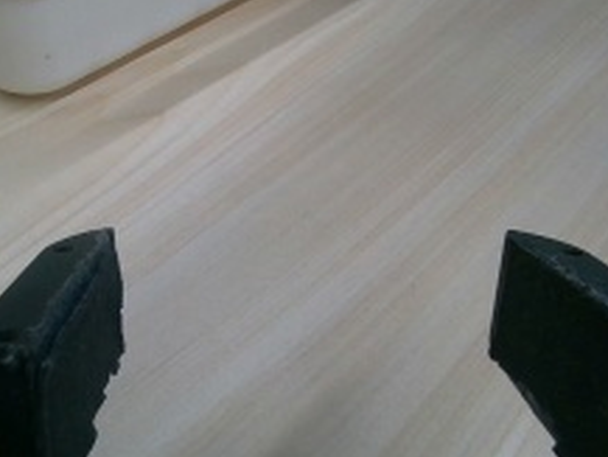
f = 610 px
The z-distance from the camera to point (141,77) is 22.9 centimetres.
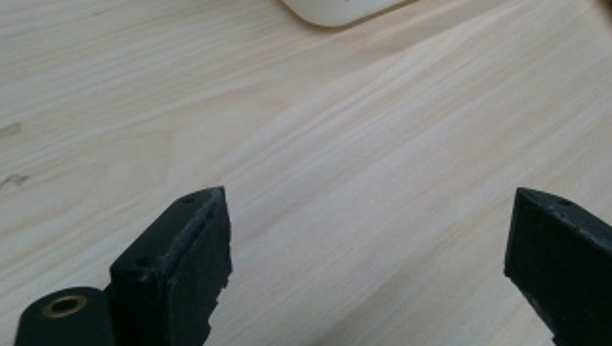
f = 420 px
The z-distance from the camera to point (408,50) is 23.4 centimetres.
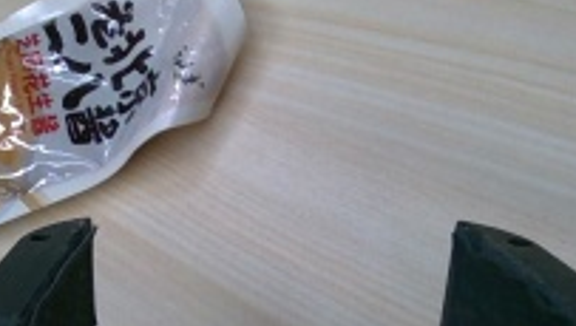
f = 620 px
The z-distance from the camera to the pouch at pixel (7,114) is 19.0 centimetres.
